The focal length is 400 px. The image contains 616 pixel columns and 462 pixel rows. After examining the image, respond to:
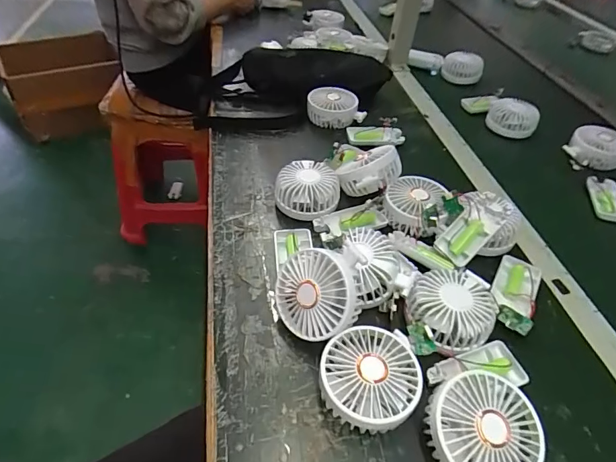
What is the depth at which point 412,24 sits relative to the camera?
888mm

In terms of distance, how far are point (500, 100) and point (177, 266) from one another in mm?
1115

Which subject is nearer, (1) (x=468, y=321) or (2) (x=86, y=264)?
(1) (x=468, y=321)

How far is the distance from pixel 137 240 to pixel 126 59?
0.643 m

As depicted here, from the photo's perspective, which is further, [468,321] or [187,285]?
[187,285]

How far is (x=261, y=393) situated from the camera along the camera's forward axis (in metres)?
0.364

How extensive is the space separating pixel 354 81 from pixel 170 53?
53.8cm

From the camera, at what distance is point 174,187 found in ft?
5.984

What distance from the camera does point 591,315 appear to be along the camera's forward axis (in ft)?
1.512

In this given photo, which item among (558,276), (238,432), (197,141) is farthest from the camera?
(197,141)

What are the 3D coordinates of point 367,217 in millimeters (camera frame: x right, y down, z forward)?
(78, -18, 518)

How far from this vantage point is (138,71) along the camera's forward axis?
1134 mm

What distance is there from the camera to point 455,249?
0.475 meters

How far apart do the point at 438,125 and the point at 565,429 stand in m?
0.552

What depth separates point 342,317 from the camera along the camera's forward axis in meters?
0.360

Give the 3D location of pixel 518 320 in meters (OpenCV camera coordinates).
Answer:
(0.224, 0.096, 0.421)

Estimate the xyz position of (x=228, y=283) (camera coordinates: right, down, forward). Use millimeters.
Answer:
(-91, 60, 452)

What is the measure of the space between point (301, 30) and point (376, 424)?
3.554 feet

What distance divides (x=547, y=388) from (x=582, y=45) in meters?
1.344

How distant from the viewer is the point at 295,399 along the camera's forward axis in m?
0.362

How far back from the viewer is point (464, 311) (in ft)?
1.292

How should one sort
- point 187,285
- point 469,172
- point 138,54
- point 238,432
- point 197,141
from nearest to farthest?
1. point 238,432
2. point 469,172
3. point 138,54
4. point 197,141
5. point 187,285

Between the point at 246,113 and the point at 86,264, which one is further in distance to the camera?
the point at 86,264
